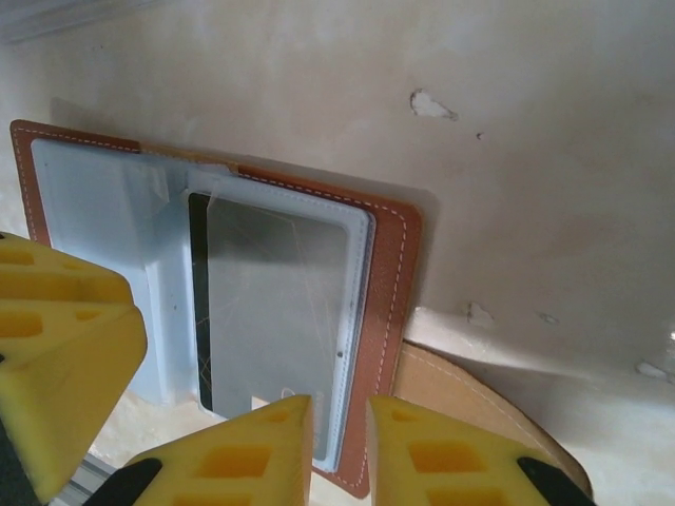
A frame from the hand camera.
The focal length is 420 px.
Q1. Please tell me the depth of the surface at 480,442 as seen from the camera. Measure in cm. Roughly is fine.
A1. roughly 7 cm

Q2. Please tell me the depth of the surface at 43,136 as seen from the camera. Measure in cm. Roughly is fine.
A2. roughly 15 cm

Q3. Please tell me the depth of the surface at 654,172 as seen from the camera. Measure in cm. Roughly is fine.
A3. roughly 8 cm

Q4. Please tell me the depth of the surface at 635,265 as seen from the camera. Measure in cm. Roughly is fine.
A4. roughly 9 cm

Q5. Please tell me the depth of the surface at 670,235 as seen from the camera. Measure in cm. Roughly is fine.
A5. roughly 8 cm

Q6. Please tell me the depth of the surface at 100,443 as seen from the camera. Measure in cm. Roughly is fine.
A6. roughly 24 cm

